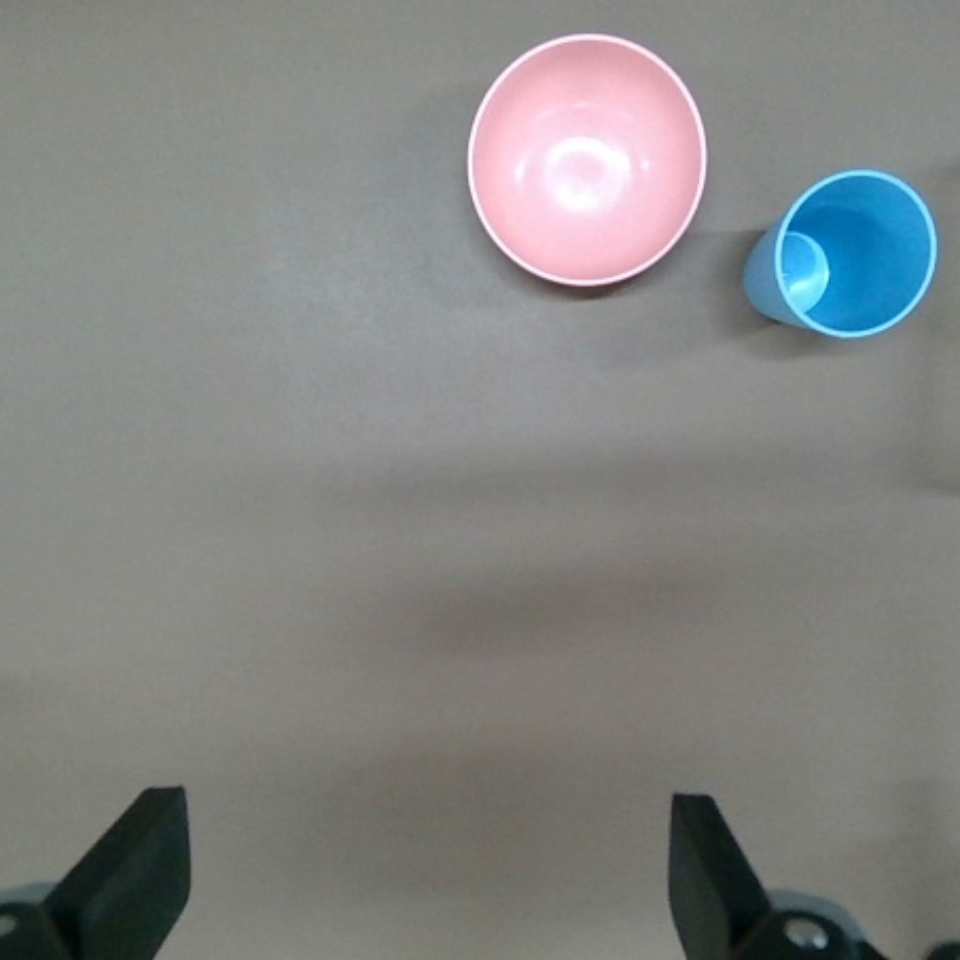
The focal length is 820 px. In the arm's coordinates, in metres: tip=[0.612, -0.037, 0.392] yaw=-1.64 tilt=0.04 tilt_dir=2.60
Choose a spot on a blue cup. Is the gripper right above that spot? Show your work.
Blue cup: pixel (850, 255)
Where the gripper would land: (479, 511)
Offset right in the picture ≈ 0.225 m
Offset up in the picture ≈ 0.159 m
Picture right, in the arm's axes = (cos(yaw), sin(yaw)) = (cos(-1.64), sin(-1.64)) = (-0.069, -0.998)
Picture up, in the arm's axes = (-sin(yaw), cos(yaw)) = (0.998, -0.069)
Move = offset right × picture right + offset up × picture up = 0.225 × (-0.069, -0.998) + 0.159 × (0.998, -0.069) = (0.143, -0.236) m
Target = tip + move = (0.612, -0.037) + (0.143, -0.236) = (0.755, -0.273) m
Length of the move = √(0.143² + (-0.236)²) = 0.276 m
Lined up (within 0.02 m)? 0.276 ≥ 0.02, so no
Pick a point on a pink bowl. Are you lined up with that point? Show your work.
Pink bowl: pixel (583, 155)
Where the gripper would land: (479, 511)
Offset right in the picture ≈ 0.066 m
Offset up in the picture ≈ 0.222 m
Picture right, in the arm's axes = (cos(yaw), sin(yaw)) = (cos(-1.64), sin(-1.64)) = (-0.069, -0.998)
Picture up, in the arm's axes = (-sin(yaw), cos(yaw)) = (0.998, -0.069)
Move = offset right × picture right + offset up × picture up = 0.066 × (-0.069, -0.998) + 0.222 × (0.998, -0.069) = (0.217, -0.081) m
Target = tip + move = (0.612, -0.037) + (0.217, -0.081) = (0.829, -0.118) m
Length of the move = √(0.217² + (-0.081)²) = 0.232 m
Lined up (within 0.02 m)? 0.232 ≥ 0.02, so no
